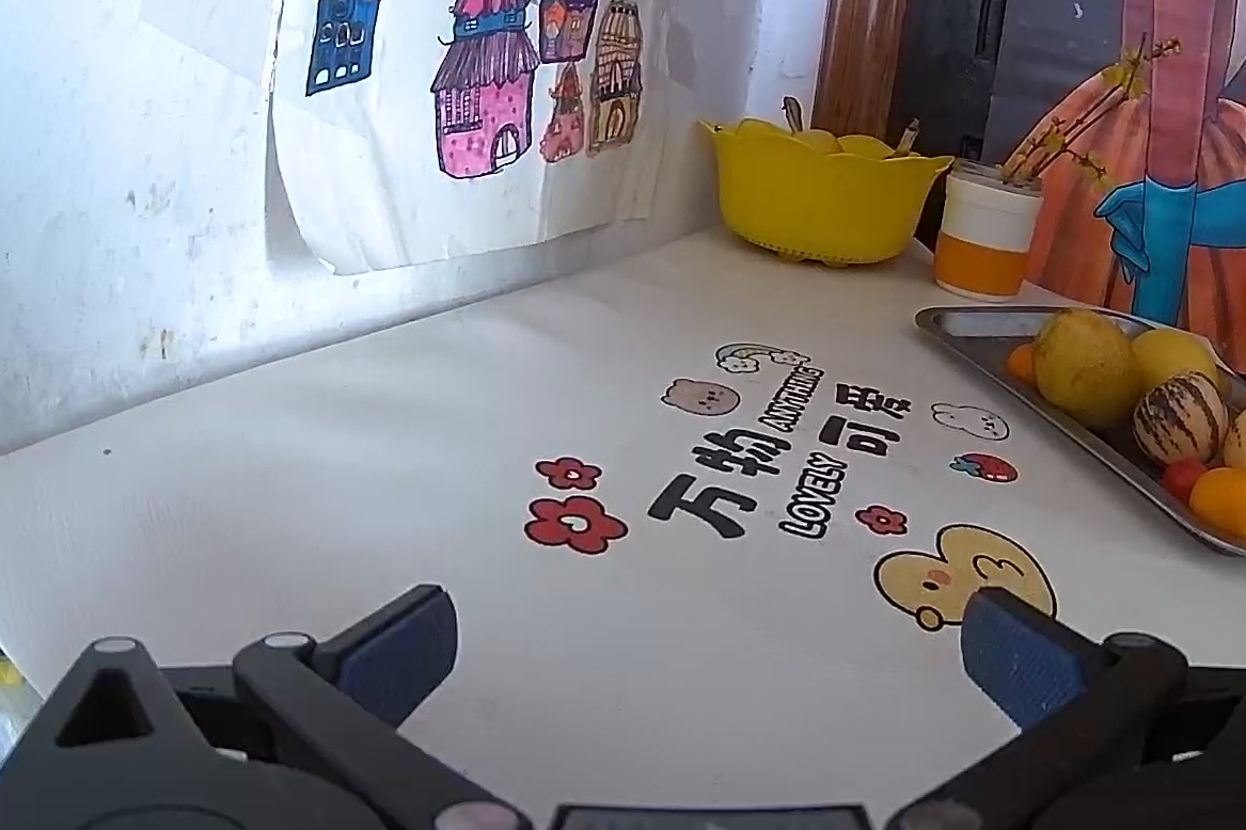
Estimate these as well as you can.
Q1. Which would need the larger protective sleeve, the yellow bowl near 800,198 or the yellow fruit near 1227,497?
A1. the yellow bowl

Q2. Suppose a drawer is sized exactly for the yellow bowl near 800,198. Could the yellow fruit near 1227,497 go in it?
A2. yes

Q3. If arms enter from the left and right edges of the photo and the nearer arm always does the grasp, should the left arm take the yellow fruit near 1227,497?
A3. no

